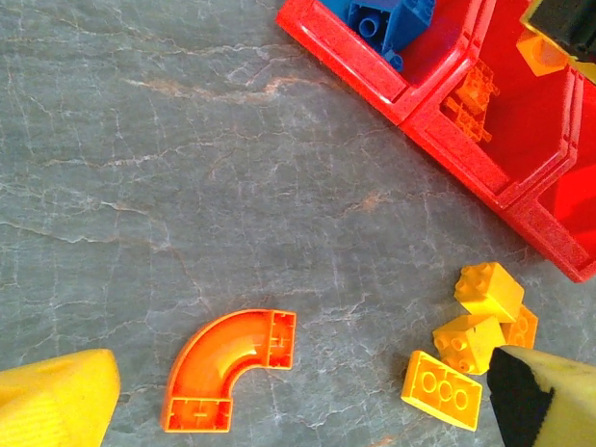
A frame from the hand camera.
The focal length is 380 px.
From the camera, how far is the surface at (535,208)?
about 12.7 inches

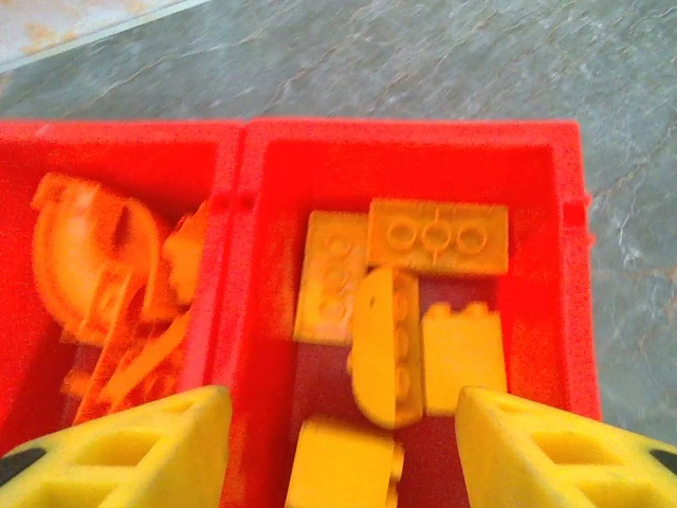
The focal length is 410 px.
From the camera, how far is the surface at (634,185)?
about 8.3 inches

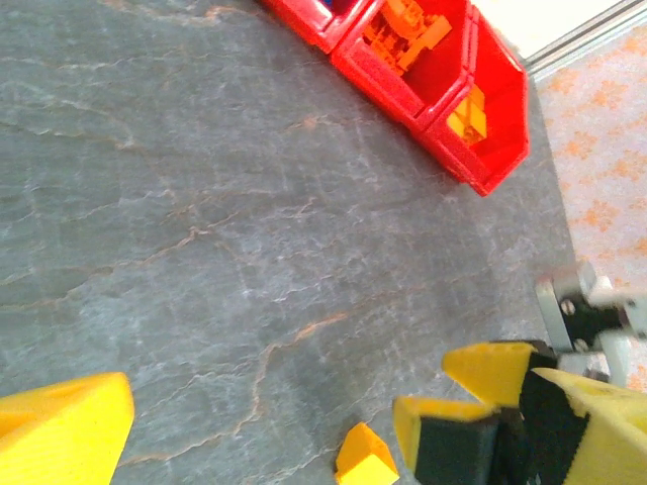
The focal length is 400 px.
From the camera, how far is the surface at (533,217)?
about 23.5 inches

